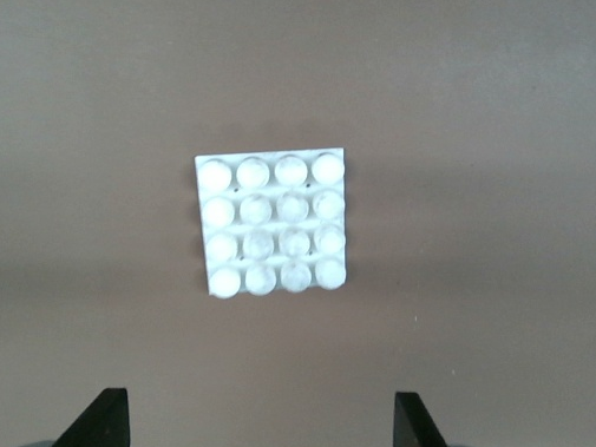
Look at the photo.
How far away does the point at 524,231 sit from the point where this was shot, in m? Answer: Roughly 0.442 m.
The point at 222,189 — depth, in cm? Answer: Roughly 39.3 cm.
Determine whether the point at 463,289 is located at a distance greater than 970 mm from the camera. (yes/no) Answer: No.
